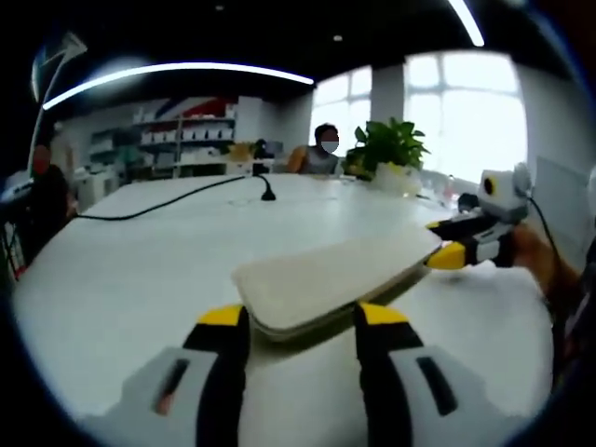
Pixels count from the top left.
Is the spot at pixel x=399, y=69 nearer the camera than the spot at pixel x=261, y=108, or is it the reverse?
The spot at pixel x=399, y=69
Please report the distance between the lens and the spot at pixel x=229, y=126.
4.26 m
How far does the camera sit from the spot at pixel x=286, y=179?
0.88 m
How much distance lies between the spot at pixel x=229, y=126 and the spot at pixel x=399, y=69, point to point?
4.03 m
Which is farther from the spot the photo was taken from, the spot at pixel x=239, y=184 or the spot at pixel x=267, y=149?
The spot at pixel x=267, y=149
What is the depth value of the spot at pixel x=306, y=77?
3.22 m
